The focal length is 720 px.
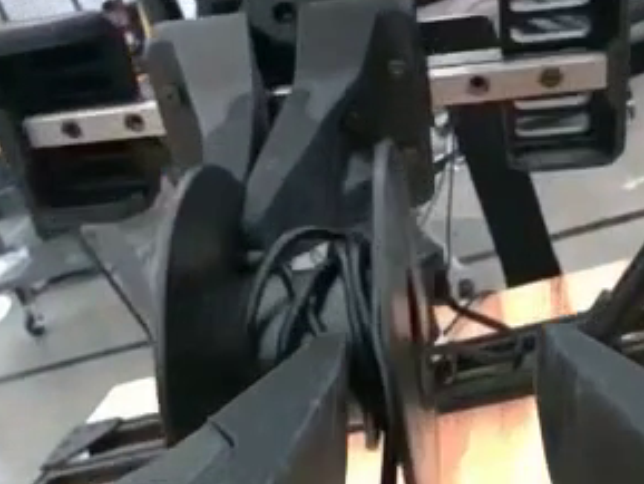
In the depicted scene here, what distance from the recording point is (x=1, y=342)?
3847 mm

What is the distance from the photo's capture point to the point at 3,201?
3678mm

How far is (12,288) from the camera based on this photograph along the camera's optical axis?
128.33 inches

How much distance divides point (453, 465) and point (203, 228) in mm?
440

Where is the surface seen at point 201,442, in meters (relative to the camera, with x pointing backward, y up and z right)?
(-0.068, -0.019, -0.011)

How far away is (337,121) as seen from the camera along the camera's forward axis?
0.166 m

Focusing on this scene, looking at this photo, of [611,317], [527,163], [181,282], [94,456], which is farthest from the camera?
[94,456]

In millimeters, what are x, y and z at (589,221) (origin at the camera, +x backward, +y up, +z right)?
(-2495, 71, 952)

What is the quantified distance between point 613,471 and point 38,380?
3.396 meters

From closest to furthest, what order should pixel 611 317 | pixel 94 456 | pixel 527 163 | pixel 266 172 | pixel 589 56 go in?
pixel 266 172, pixel 589 56, pixel 527 163, pixel 611 317, pixel 94 456

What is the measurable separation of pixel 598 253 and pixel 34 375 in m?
2.413

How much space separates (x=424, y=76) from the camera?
188mm

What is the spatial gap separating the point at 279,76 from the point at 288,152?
5.6 centimetres

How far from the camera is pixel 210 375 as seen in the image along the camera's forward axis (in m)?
0.114

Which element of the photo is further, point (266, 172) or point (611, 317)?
point (611, 317)

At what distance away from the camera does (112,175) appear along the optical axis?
23.1cm

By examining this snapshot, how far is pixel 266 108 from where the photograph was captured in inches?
7.42

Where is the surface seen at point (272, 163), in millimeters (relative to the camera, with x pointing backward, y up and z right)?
(-152, 16, -10)

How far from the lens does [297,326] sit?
0.126 m

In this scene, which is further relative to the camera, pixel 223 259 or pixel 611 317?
pixel 611 317

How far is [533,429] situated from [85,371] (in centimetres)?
284.9

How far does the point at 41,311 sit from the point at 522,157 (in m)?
4.197

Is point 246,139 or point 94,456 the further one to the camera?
point 94,456
